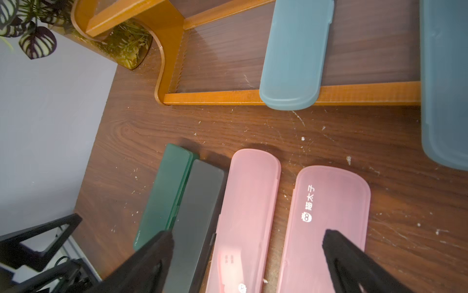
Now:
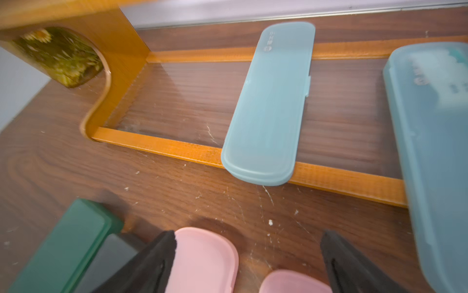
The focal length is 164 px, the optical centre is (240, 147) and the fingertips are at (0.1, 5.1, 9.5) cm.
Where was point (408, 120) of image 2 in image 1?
[432, 22]
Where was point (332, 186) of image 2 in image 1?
[352, 99]
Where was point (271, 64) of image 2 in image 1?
out of view
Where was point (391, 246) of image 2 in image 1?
[405, 140]
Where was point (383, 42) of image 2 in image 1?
out of view
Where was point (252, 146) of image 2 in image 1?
[282, 80]
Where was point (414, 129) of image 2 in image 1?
[436, 28]
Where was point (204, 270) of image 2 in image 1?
[257, 172]
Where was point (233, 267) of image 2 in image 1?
[277, 168]
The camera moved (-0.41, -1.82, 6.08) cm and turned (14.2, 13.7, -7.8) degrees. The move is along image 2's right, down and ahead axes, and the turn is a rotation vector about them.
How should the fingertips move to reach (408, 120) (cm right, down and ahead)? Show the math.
Same point in image 1: (432, 22)
Lens distortion: small
Corrected for the turn = (432, 22) rotated by (-14.2, -13.7, 7.8) degrees = (353, 110)
Disparity in x = 353 - 408 = -55 px
Pixels from centre = 353 - 240 = 113 px
Depth = (focal length × move right - pixels from centre × move ahead) / disparity = (164 × (-0.41) - 113 × 6.08) / (-55) = (-67.24 - 687.04) / (-55) = -754.28 / (-55) = 13.7 cm
Right of the camera ≈ 14.0 cm
Down from the camera ≈ -2.1 cm
Offset = (right, down, depth) - fingertips = (14.0, -2.1, 13.7) - (0.1, 5.1, 9.5) = (13.9, -7.2, 4.2) cm
Is that point where the fingertips would close? no
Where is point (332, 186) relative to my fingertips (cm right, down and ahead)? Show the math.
Same point in image 1: (352, 99)
Lens distortion: small, but non-square pixels can throw off triangulation
Depth by eye ≈ 14.6 cm
Right of the camera ≈ 8.2 cm
Down from the camera ≈ 3.3 cm
Offset = (right, down, depth) - fingertips = (8.2, 3.3, 14.6) - (0.1, 5.1, 9.5) = (8.1, -1.8, 5.1) cm
Is that point where the fingertips would close? no
